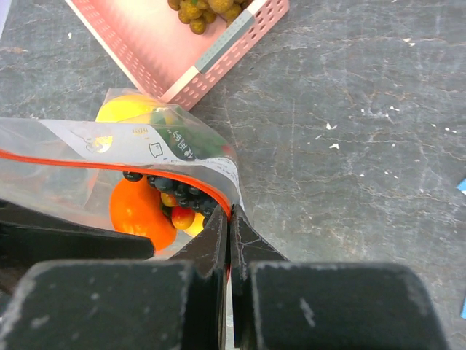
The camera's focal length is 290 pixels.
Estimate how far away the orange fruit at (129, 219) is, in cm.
27.3
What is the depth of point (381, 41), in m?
0.330
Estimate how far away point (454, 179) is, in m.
0.306
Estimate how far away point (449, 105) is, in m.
0.310
